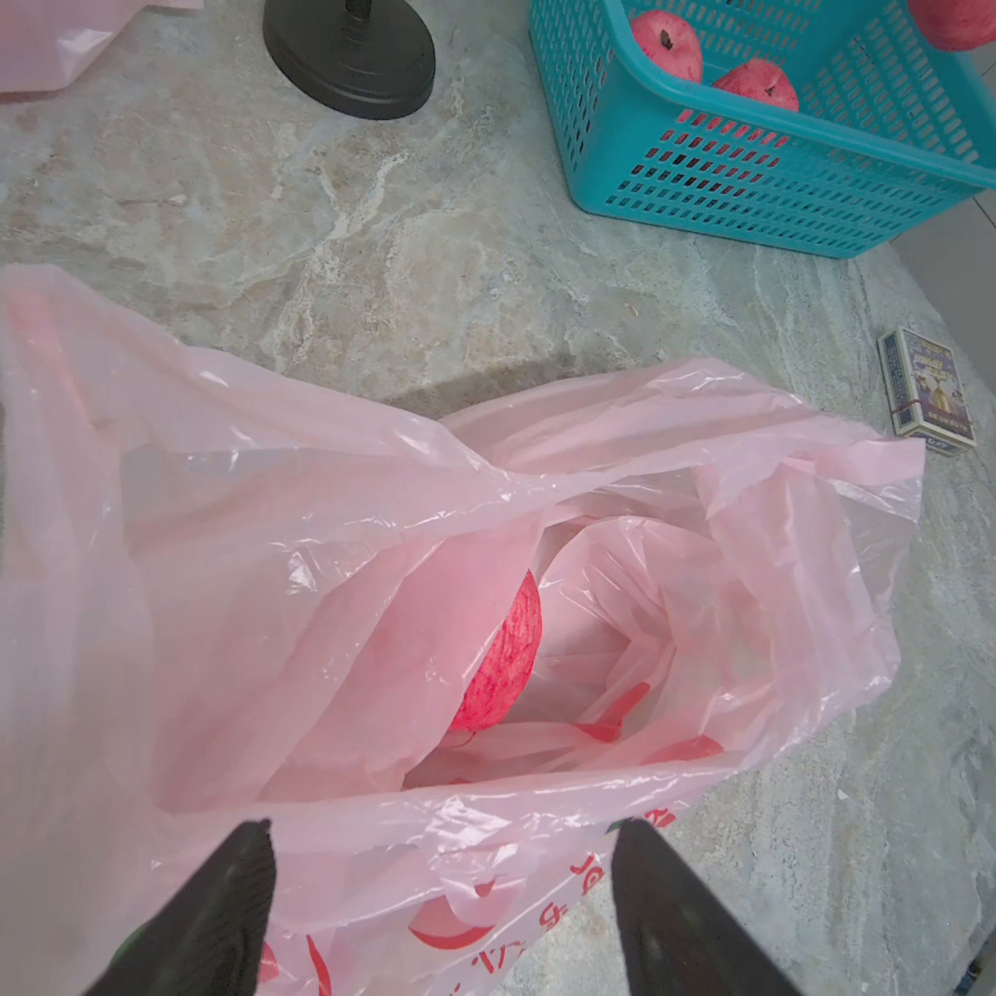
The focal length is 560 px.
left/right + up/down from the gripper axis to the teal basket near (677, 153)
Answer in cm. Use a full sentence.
To line the gripper up with the teal basket near (677, 153) in its own frame, it should move 13.8 cm to the right and 12.0 cm up.
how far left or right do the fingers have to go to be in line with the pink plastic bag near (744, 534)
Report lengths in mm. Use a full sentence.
Taken left-right from the claw, the pink plastic bag near (744, 534) is located 122 mm to the right.
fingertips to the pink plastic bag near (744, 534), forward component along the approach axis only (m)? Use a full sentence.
Looking down the gripper's axis, the fingertips are behind the pink plastic bag near (744, 534) by 0.142 m.
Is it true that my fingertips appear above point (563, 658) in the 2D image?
No.
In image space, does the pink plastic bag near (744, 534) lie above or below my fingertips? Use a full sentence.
In the image, the pink plastic bag near (744, 534) is above the fingertips.
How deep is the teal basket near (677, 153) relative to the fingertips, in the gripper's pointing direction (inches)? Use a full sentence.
For the fingertips to be even with the teal basket near (677, 153), the arm must advance 13.1 in.
